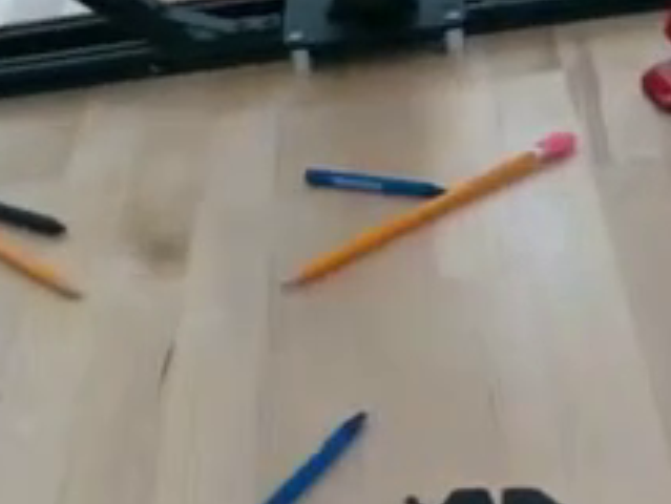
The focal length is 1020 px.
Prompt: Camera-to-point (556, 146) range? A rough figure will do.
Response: 62 cm.

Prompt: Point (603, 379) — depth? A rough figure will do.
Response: 48 cm.

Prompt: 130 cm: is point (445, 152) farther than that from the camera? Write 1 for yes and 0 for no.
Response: 0

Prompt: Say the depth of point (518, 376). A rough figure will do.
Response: 49 cm.

